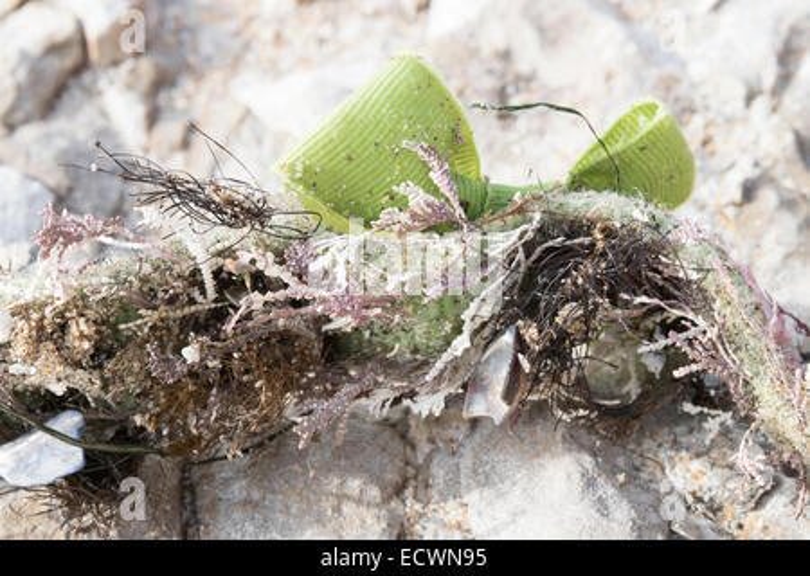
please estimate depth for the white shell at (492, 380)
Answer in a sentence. The camera sees the white shell at (492, 380) at a depth of 32.1 centimetres.
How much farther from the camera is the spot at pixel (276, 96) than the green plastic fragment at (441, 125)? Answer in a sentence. The spot at pixel (276, 96) is more remote from the camera than the green plastic fragment at (441, 125) by 11.4 centimetres.
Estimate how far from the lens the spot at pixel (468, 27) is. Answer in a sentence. The depth of the spot at pixel (468, 27) is 44.5 centimetres.
